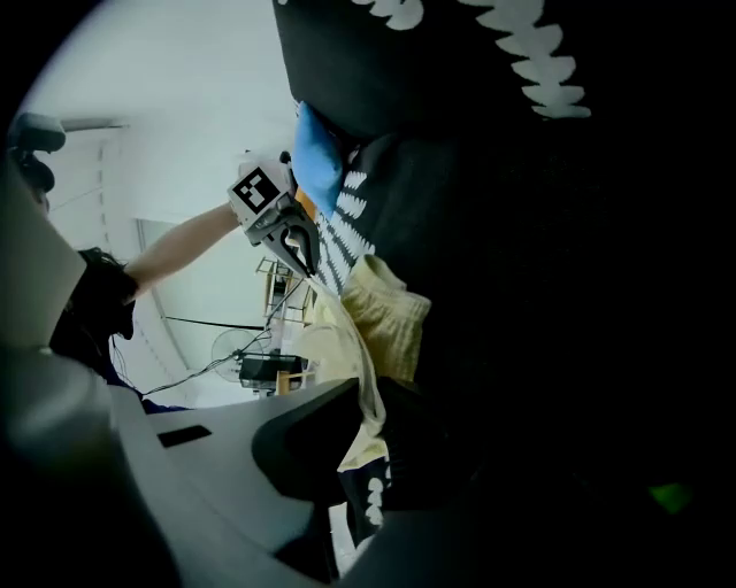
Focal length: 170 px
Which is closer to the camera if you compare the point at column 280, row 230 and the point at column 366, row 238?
The point at column 280, row 230
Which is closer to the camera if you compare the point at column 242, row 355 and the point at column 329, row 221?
The point at column 329, row 221
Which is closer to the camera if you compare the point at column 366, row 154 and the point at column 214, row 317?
The point at column 366, row 154
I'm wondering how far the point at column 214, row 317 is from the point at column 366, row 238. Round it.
311 cm
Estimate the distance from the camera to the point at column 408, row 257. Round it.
20 cm
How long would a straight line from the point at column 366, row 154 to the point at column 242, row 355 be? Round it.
296 cm
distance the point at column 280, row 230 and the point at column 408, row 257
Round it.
22 cm
